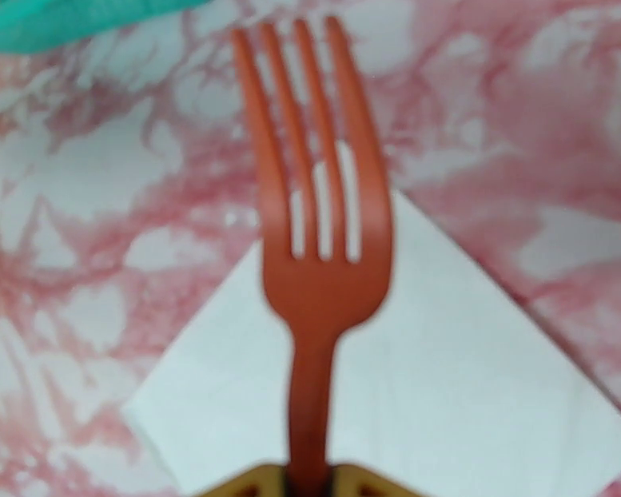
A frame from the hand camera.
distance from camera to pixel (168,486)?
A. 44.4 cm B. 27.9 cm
B
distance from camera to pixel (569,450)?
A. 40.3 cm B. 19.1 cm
B
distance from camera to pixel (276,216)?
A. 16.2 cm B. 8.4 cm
B
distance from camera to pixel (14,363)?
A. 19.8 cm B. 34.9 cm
B
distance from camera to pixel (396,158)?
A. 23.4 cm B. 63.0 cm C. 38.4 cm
A
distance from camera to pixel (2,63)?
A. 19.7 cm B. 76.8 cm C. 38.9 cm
C
